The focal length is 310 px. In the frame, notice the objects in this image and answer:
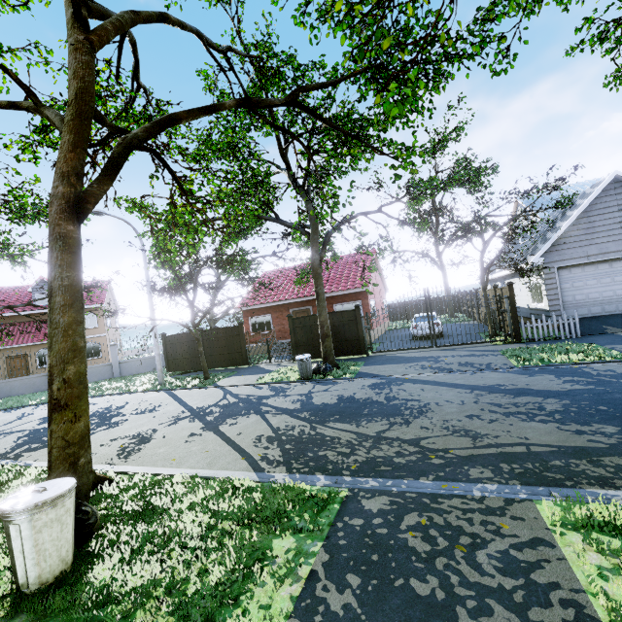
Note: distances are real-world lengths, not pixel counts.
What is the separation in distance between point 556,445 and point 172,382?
16.3 m

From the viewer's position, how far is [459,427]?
6.12 m

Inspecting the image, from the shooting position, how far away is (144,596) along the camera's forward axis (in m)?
3.05

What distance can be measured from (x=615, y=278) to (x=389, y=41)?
52.8 ft

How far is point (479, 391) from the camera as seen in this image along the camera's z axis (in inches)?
320

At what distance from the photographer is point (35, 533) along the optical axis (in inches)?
128

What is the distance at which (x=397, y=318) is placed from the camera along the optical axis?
1476 inches

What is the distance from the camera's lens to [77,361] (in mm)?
5234

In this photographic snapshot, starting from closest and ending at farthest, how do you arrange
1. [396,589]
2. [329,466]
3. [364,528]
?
[396,589] → [364,528] → [329,466]

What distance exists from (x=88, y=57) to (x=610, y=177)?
61.3 feet

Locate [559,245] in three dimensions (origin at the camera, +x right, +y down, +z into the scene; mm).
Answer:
(11471, -3031, 14367)

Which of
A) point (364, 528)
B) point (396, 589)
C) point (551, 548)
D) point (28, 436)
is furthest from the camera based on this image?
point (28, 436)

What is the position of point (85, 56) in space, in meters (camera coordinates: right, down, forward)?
(-4.06, -4.56, 5.58)

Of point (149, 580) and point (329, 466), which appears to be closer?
point (149, 580)

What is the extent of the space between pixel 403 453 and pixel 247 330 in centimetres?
1811

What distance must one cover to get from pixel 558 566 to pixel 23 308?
126 ft

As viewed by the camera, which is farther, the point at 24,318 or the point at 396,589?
the point at 24,318

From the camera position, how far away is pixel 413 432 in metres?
6.15

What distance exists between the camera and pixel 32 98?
6.36 m

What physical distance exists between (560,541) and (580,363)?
8468mm

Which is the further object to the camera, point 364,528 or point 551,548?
point 364,528

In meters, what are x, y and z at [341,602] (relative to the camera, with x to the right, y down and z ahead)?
(0.27, 2.52, 2.70)

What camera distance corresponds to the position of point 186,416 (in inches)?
383
